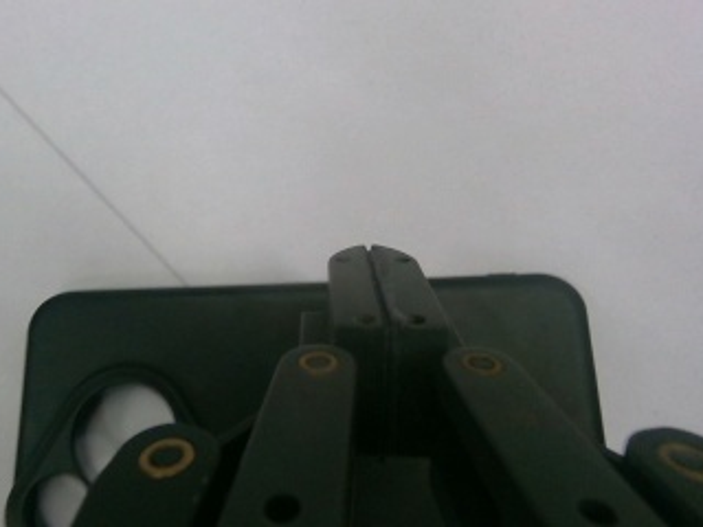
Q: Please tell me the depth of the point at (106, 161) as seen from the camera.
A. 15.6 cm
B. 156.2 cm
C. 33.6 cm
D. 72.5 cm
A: A
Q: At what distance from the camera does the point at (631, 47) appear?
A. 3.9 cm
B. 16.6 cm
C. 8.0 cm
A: B
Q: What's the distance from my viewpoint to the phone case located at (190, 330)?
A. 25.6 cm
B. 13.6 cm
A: B
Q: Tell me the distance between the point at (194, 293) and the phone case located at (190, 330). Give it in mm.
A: 11 mm
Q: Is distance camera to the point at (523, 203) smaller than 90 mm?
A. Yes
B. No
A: B
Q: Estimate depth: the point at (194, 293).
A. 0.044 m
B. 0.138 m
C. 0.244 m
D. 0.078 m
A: B
